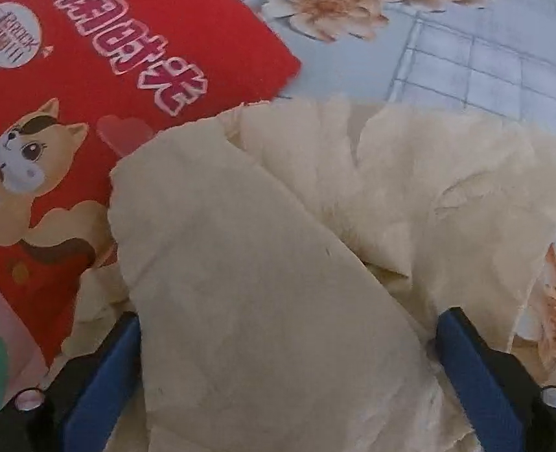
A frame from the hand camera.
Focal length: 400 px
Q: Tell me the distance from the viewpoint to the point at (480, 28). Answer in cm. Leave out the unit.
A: 17.5
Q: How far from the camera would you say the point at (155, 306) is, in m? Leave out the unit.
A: 0.097
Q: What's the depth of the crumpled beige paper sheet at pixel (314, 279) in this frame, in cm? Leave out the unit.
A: 9.5
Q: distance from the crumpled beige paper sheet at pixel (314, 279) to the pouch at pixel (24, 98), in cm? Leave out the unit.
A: 11.4
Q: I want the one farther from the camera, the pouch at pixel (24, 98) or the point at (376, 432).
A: pouch at pixel (24, 98)
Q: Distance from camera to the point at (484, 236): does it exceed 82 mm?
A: Yes
